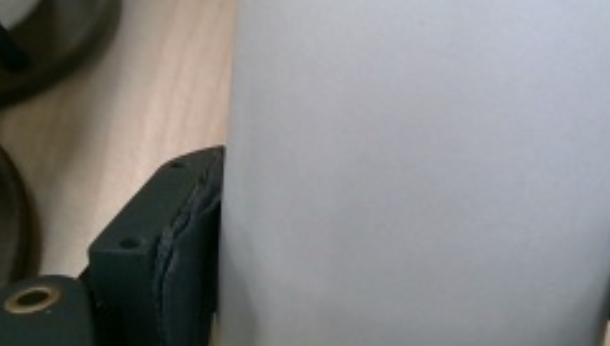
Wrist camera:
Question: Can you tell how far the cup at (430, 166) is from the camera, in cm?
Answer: Approx. 5.7 centimeters.

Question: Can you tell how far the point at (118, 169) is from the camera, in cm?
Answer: Approx. 19.3 centimeters.

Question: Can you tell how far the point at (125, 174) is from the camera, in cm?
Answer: Approx. 19.3 centimeters.

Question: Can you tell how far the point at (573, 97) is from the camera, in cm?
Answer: Approx. 5.6 centimeters.

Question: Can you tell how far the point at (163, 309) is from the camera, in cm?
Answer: Approx. 7.0 centimeters.

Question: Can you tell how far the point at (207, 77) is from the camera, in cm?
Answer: Approx. 21.1 centimeters.

